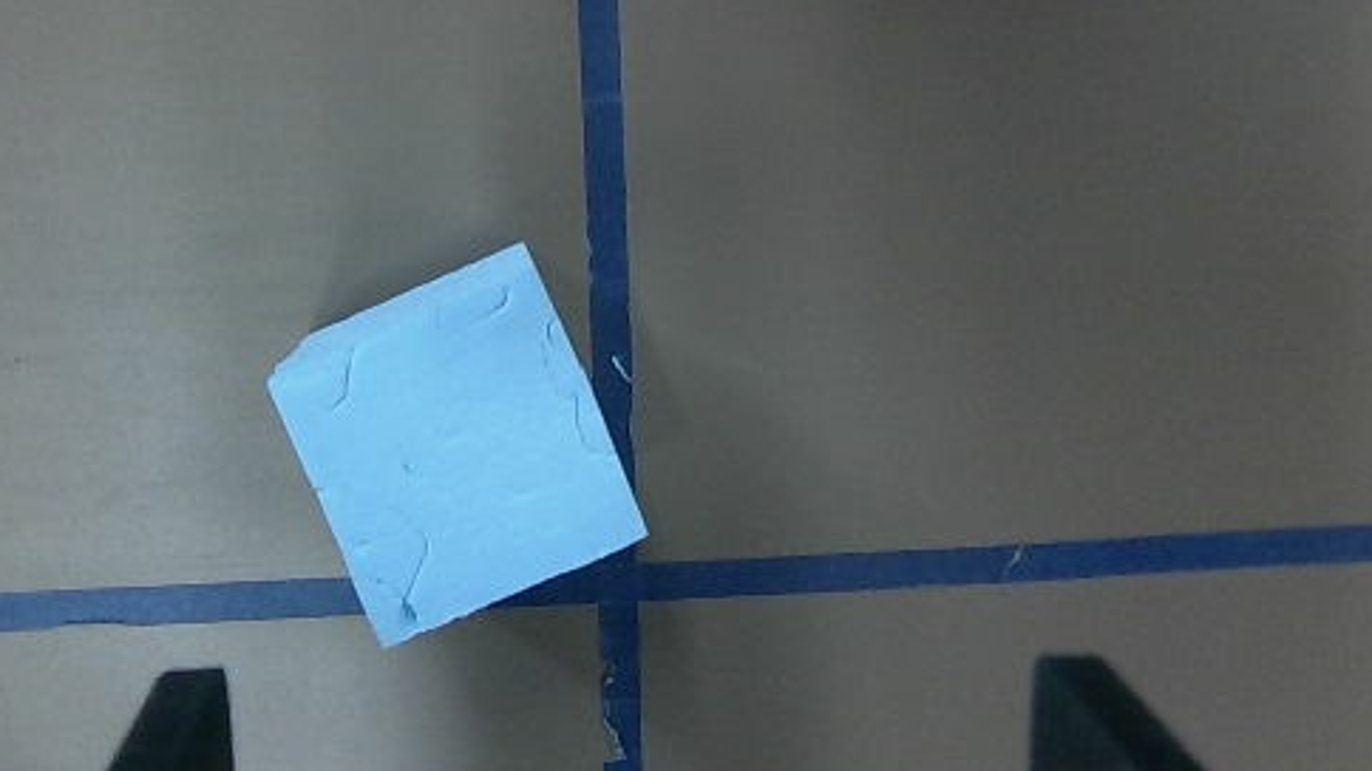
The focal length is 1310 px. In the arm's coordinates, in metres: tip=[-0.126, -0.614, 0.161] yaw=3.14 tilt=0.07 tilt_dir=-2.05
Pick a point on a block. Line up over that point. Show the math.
Block: at (460, 443)
Going straight down, the gripper lands at: (569, 478)
Gap right in the image ≈ -0.022 m
Gap up in the image ≈ 0.008 m
Image right, in the arm's axes = (cos(yaw), sin(yaw)) = (cos(3.14), sin(3.14)) = (-1.000, 0.002)
Image up, in the arm's axes = (-sin(yaw), cos(yaw)) = (-0.002, -1.000)
Move = gap right · image right + gap up · image up = -0.022 · (-1.000, 0.002) + 0.008 · (-0.002, -1.000) = (0.022, -0.008) m
Goal = tip + move = (-0.126, -0.614) + (0.022, -0.008) = (-0.104, -0.622) m
Length of the move = √(0.022² + (-0.008)²) = 0.023 m
Lined up already (within 0.02 m)? 0.023 ≥ 0.02, so no
